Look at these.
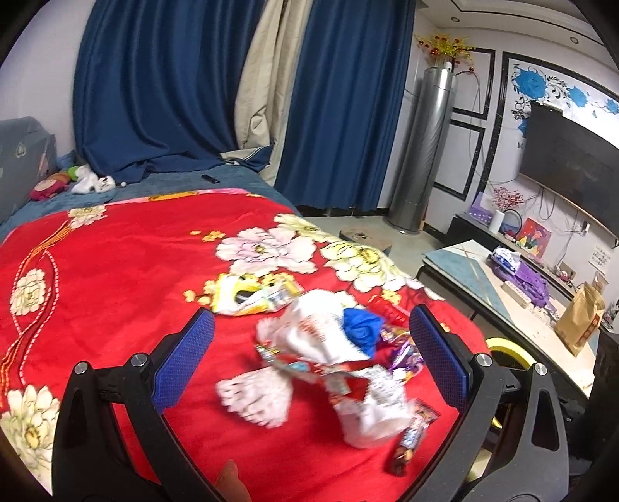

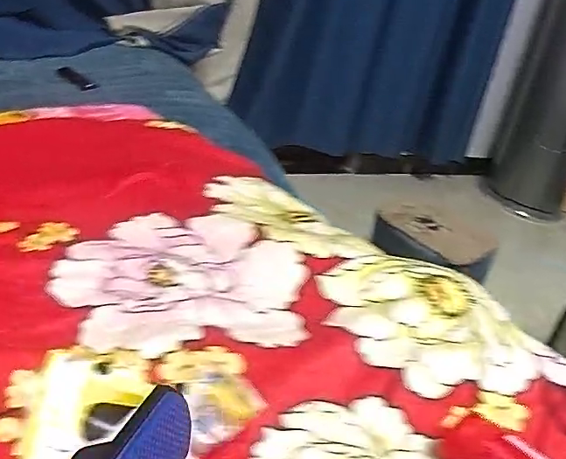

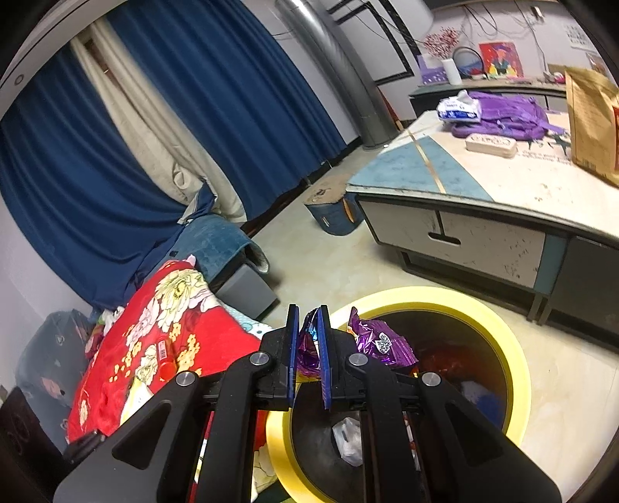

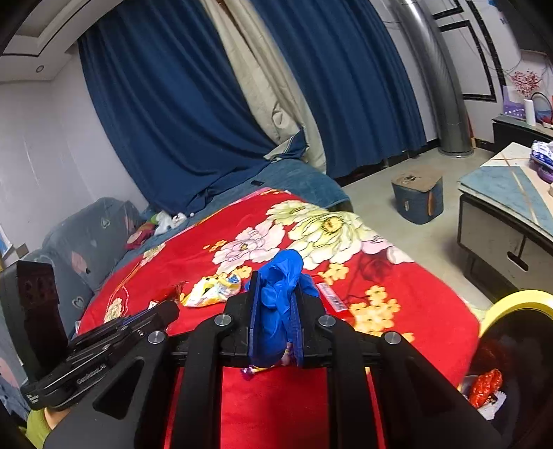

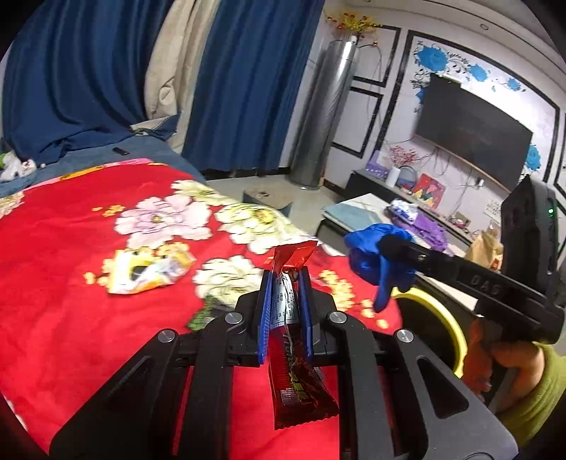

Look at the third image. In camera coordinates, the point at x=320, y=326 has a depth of 10.1 centimeters.
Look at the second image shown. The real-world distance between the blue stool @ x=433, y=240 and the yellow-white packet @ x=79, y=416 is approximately 115.8 centimeters.
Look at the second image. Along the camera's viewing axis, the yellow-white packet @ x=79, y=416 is 22.2 centimeters out.
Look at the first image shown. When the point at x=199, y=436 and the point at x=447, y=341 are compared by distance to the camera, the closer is the point at x=447, y=341.
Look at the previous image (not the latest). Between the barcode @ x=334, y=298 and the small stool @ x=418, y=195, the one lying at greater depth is the small stool.
